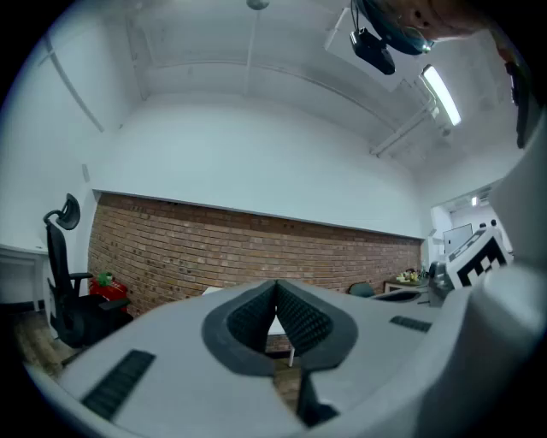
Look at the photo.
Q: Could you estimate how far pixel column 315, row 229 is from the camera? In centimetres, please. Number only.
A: 129.8
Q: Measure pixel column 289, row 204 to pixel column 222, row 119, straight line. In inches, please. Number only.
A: 49.0
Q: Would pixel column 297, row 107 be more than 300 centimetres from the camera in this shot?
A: No.
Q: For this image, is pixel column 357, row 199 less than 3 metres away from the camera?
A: Yes.
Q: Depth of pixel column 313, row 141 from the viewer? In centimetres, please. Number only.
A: 143.0
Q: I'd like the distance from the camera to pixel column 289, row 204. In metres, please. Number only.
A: 1.135
